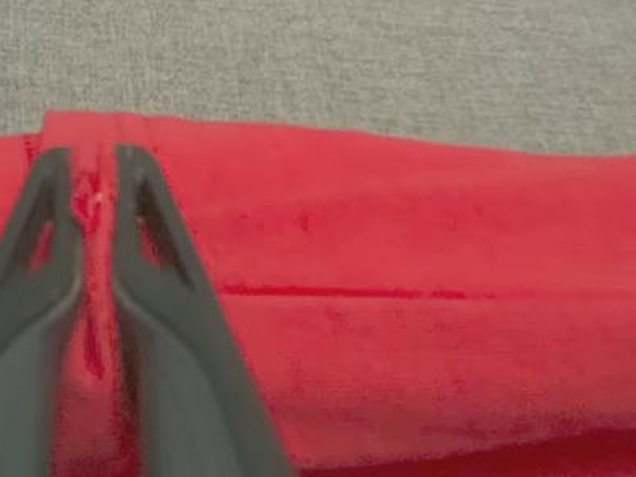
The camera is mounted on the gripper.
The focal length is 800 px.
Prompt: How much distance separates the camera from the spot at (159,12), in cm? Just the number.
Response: 17.2

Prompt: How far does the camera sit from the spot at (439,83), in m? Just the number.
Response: 0.189

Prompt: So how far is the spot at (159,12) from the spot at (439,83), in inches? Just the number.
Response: 2.5

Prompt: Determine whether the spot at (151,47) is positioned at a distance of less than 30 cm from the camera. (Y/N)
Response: Y

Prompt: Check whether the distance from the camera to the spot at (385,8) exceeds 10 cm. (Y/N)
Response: Y

